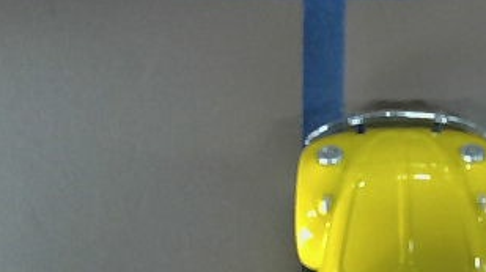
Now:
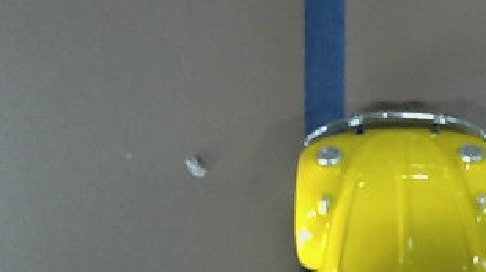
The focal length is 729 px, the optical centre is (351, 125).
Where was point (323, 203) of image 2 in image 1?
moved
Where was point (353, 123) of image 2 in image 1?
moved
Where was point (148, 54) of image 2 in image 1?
[149, 244]
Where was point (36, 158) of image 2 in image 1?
out of view
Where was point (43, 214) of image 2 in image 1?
out of view
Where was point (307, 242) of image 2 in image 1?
moved
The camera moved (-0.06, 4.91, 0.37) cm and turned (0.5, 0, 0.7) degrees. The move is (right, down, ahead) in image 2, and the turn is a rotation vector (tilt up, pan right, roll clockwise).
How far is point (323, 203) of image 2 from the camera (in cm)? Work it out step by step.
Same point in image 1: it moved, so can't triangulate
Depth ≈ 15.5 cm
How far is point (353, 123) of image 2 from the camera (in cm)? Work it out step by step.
Same point in image 1: it moved, so can't triangulate
Depth ≈ 17.0 cm
